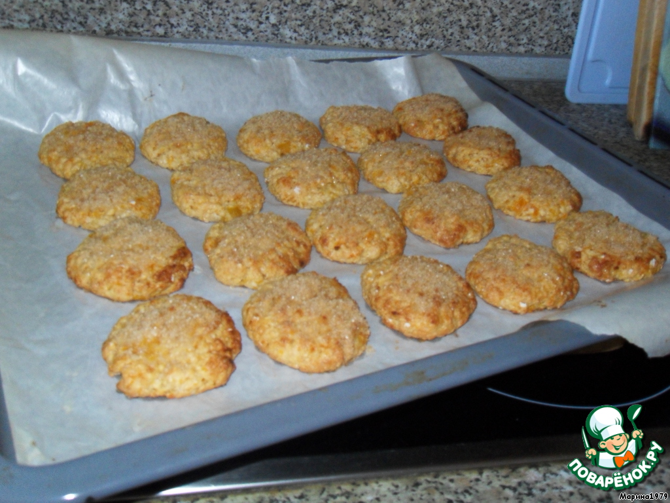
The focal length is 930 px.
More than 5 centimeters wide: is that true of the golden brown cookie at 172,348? yep
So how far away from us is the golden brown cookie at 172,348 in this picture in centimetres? 47.9 centimeters
